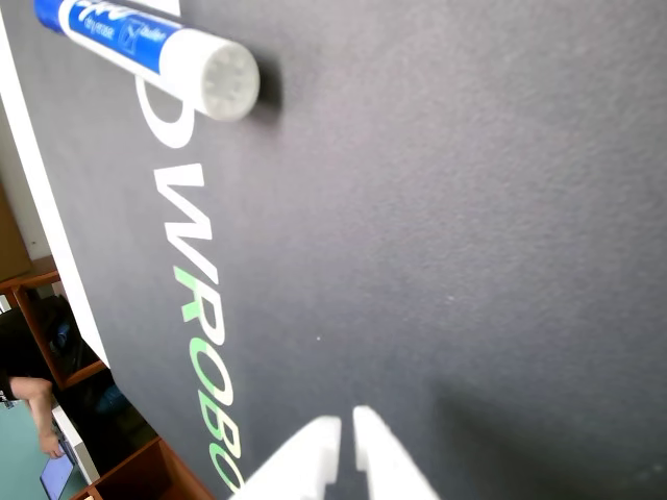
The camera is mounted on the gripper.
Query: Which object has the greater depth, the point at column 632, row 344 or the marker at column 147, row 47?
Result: The marker at column 147, row 47, by depth.
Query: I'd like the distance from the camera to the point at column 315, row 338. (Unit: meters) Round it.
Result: It's roughly 0.12 meters from the lens.
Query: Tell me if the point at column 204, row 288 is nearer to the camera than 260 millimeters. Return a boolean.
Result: True
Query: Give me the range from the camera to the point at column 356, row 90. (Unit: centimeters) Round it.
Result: I'd say 8 centimeters.
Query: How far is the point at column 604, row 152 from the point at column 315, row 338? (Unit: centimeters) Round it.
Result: Best guess: 9 centimeters.
